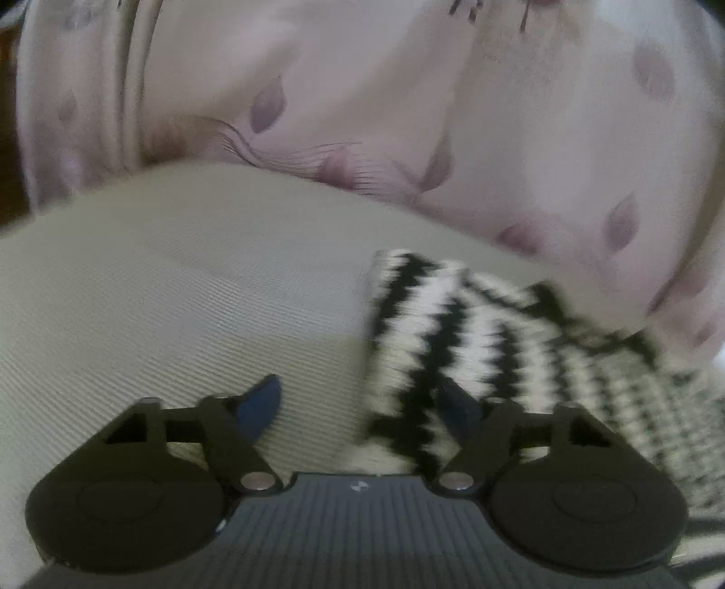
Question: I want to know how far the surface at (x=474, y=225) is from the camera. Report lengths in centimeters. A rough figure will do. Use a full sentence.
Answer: Seen from the camera, the surface at (x=474, y=225) lies at a depth of 41 centimeters.

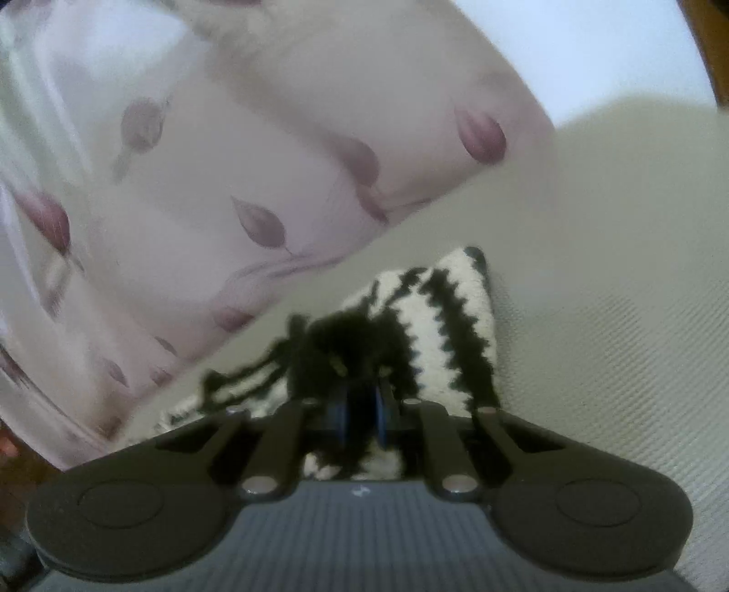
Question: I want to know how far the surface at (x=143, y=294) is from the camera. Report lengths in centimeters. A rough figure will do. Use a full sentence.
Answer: Seen from the camera, the surface at (x=143, y=294) lies at a depth of 45 centimeters.

